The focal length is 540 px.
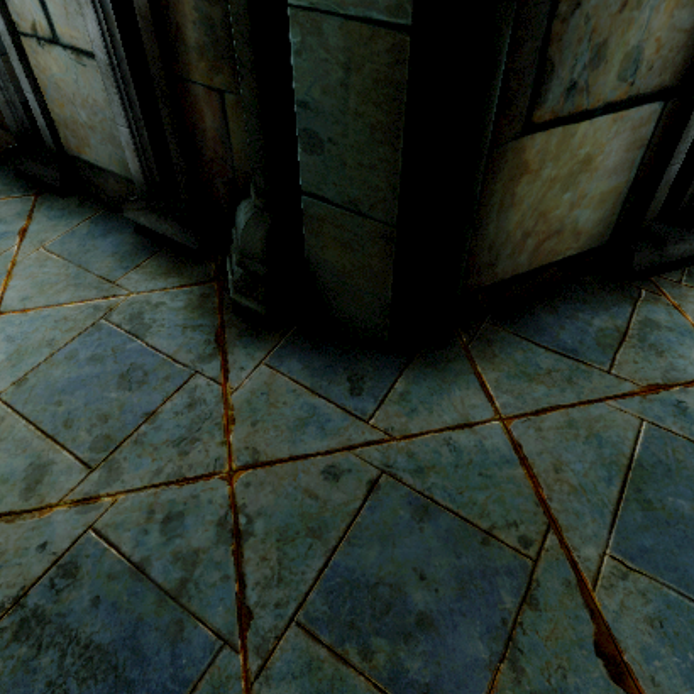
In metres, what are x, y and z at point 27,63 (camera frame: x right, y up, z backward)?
(-1.46, 1.30, -2.32)

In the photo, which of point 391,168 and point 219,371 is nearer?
point 391,168

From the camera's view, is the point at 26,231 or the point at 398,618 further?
the point at 26,231

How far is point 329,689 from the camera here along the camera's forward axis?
4.71ft

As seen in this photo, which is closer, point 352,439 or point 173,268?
point 352,439

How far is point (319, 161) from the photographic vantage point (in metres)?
1.64

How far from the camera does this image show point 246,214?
202cm

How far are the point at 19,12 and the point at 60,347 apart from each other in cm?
144

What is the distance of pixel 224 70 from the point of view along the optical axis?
175cm

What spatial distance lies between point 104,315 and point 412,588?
5.25 ft

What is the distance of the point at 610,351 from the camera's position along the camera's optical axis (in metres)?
2.14

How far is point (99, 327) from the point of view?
2223mm

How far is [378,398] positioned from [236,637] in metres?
0.86

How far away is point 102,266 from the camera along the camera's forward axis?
2.47m

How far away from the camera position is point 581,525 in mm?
1701

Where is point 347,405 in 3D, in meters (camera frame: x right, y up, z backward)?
(0.00, -0.20, -1.98)

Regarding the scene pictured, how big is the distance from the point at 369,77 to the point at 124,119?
130 cm

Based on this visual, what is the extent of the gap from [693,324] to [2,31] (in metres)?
3.19

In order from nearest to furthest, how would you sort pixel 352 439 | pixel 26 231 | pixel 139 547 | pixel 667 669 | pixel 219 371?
pixel 667 669 → pixel 139 547 → pixel 352 439 → pixel 219 371 → pixel 26 231

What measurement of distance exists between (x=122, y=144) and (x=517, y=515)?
83.7 inches

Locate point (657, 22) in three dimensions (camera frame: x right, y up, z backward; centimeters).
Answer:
(94, 98, -156)

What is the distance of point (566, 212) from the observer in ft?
6.65

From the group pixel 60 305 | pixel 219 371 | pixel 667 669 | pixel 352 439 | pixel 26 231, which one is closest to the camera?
pixel 667 669
